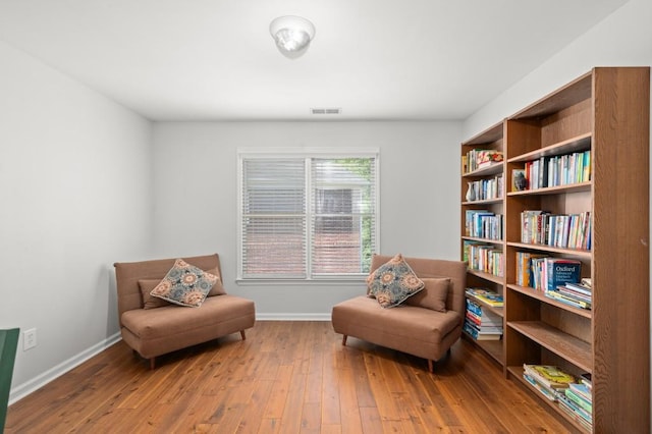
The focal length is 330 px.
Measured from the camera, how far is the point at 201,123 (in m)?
4.12

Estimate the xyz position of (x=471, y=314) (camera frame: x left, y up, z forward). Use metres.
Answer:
(-1.49, -1.00, 3.40)

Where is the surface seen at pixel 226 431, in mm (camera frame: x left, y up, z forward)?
(600, -1296, 2004)

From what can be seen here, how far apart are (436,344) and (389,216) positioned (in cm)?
178

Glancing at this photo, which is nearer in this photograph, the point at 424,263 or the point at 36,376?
the point at 36,376

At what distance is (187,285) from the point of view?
332cm

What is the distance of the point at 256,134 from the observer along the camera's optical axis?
413 cm

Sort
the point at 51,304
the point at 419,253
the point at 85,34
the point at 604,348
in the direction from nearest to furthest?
the point at 604,348
the point at 85,34
the point at 51,304
the point at 419,253

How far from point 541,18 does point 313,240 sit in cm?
301

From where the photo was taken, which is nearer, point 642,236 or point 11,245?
point 642,236

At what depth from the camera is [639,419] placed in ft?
5.77

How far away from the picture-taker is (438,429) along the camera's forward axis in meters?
2.02

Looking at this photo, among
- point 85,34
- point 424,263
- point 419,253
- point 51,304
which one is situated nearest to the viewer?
point 85,34

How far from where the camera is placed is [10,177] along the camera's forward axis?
2.31m

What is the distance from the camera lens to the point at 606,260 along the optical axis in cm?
177

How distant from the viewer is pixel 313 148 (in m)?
4.10

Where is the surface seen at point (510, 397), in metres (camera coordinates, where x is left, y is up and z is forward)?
(-1.32, -1.29, 2.37)

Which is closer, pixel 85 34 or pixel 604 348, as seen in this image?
pixel 604 348

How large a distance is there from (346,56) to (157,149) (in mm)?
2820

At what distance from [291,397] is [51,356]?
198 cm

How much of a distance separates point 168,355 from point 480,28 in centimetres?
367

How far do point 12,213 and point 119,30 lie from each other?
58.0 inches

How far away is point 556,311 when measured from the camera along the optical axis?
2.49 meters
